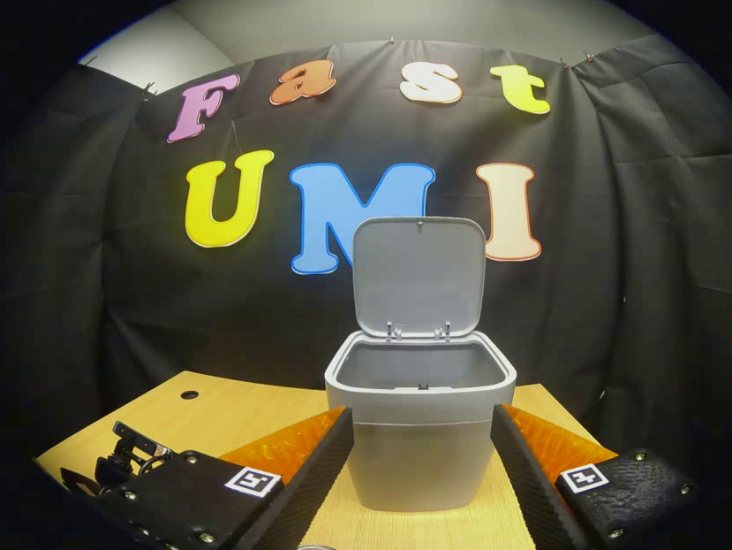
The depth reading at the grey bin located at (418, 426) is 0.233 m.
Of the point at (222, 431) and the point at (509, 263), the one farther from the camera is the point at (509, 263).
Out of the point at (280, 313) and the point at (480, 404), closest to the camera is the point at (480, 404).
